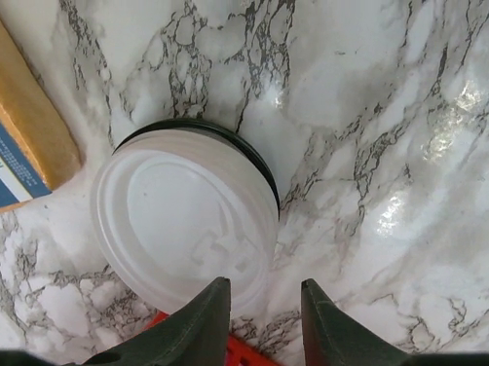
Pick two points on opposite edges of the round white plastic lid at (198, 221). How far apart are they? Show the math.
Actual size ≈ 8.4 cm
Edge pixels: (93, 219), (275, 224)
Apparent size = √((275 − 93)² + (224 − 219)²) = 182 px
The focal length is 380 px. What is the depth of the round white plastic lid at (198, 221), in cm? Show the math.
Depth = focal length × actual size / apparent size = 380 × 8.4 / 182 = 17.5 cm
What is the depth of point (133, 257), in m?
0.188
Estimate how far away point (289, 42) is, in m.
0.170
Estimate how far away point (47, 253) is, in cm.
26.6
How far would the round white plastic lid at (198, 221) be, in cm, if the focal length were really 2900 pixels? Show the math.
Depth = focal length × actual size / apparent size = 2900 × 8.4 / 182 = 133.8 cm
